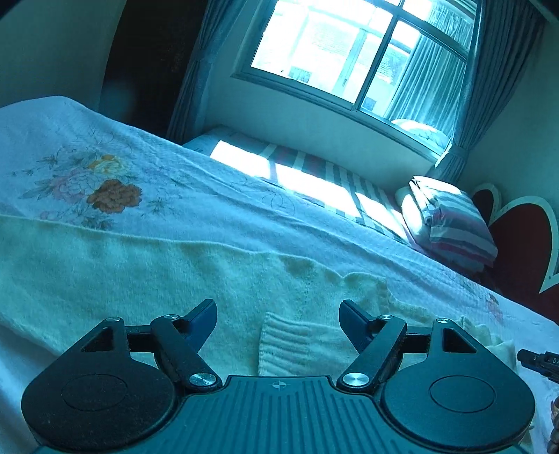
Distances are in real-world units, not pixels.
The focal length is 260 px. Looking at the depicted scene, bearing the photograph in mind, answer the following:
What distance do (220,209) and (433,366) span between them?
255 mm

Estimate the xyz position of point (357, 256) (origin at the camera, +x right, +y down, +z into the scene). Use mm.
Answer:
(93, 18, 307)

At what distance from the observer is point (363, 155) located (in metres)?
1.693

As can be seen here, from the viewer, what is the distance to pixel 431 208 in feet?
3.995

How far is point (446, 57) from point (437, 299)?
7.620 ft

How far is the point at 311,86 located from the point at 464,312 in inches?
66.80

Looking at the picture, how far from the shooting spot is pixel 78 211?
0.190m

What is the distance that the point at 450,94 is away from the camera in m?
1.690

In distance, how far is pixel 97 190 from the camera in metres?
0.223

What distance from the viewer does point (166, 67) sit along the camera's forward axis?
147.6 cm

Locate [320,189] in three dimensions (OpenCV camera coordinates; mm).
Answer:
(199, -263, 1283)

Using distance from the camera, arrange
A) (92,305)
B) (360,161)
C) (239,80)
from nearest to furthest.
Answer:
(92,305) < (239,80) < (360,161)

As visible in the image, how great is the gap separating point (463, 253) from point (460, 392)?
138.6cm

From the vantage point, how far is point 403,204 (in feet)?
4.898

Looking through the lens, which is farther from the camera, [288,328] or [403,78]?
[403,78]

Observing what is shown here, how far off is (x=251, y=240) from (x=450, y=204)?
4.331 ft

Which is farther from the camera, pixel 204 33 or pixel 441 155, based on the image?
pixel 441 155

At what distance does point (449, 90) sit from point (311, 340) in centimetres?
253.1

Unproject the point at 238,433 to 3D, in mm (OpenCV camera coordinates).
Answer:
(-9, 41, 45)

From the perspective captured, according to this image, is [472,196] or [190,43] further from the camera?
[472,196]

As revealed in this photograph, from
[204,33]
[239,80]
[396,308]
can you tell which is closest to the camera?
[396,308]

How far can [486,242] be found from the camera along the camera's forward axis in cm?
107.1

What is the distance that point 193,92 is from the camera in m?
1.437
